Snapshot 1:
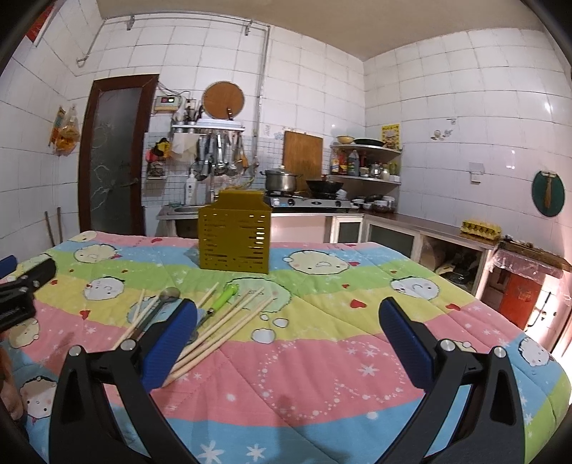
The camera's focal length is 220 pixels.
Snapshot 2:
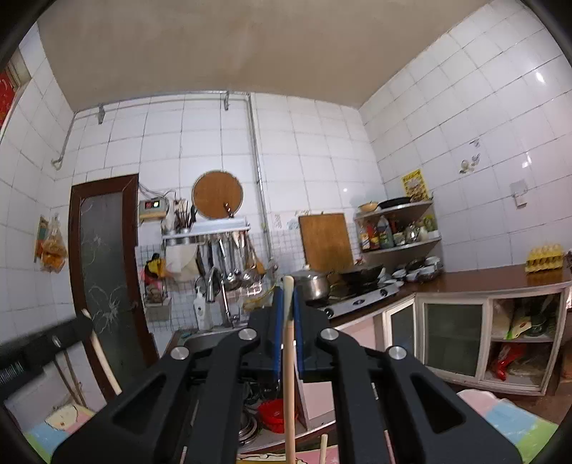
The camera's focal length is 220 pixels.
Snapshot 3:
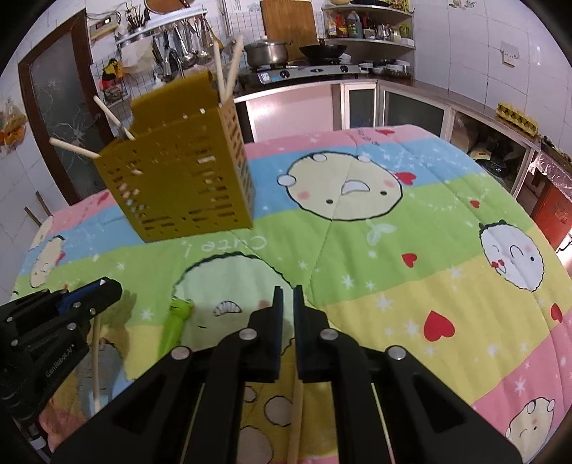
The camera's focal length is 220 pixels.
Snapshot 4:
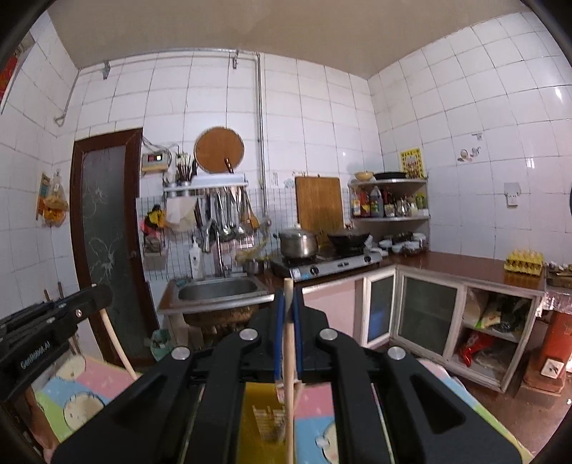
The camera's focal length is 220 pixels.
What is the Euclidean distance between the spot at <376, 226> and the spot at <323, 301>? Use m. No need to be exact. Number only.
1.1
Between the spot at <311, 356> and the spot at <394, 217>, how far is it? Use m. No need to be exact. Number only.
1.9
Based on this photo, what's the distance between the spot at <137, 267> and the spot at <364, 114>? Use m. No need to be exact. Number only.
2.5
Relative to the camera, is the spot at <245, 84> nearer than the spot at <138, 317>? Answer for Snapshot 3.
No
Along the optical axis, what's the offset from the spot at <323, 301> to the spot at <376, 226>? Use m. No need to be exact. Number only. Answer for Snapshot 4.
0.8
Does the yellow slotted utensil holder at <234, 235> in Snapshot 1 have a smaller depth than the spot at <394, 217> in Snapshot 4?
Yes
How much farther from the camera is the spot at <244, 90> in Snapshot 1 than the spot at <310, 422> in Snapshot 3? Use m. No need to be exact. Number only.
1.5
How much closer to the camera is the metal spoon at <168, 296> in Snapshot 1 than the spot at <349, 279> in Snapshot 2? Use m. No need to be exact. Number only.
1.1
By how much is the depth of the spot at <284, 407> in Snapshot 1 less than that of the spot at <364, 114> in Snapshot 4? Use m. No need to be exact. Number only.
1.9
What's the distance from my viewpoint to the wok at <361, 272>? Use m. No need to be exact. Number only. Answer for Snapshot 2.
1.3
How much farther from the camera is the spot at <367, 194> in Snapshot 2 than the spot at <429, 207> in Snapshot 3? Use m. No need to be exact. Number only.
1.8
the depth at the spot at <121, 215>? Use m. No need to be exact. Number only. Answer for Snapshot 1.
1.4
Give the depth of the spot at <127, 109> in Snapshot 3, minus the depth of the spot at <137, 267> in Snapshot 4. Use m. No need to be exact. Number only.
-0.3
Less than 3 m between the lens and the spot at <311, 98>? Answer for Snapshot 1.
Yes
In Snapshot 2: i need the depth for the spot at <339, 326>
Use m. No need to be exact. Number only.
1.0
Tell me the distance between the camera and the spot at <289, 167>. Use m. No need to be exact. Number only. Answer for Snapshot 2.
1.8
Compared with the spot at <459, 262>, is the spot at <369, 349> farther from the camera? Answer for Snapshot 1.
No
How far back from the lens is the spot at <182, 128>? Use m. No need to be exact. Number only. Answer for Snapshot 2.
1.5
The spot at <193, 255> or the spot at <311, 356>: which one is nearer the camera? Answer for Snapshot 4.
spot at <311, 356>
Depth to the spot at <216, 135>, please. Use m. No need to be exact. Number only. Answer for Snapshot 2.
1.6
